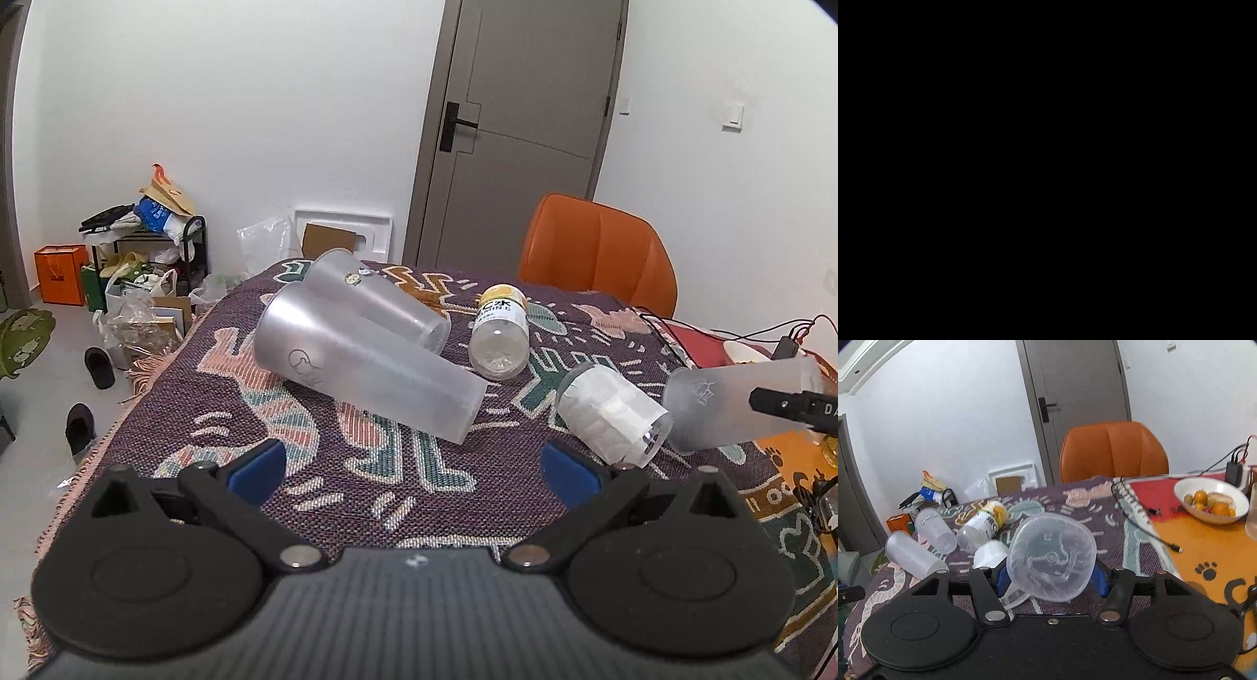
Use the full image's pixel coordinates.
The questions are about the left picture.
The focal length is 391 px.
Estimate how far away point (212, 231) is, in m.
1.636
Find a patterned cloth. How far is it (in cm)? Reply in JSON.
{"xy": [366, 480], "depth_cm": 25.9}
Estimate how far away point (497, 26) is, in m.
1.222
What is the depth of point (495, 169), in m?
1.590
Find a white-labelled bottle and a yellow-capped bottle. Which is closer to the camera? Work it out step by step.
White-labelled bottle: pixel (610, 413), depth: about 27.1 cm
Yellow-capped bottle: pixel (497, 332), depth: about 36.9 cm
Compare the depths: 27.1 < 36.9
Closer: white-labelled bottle
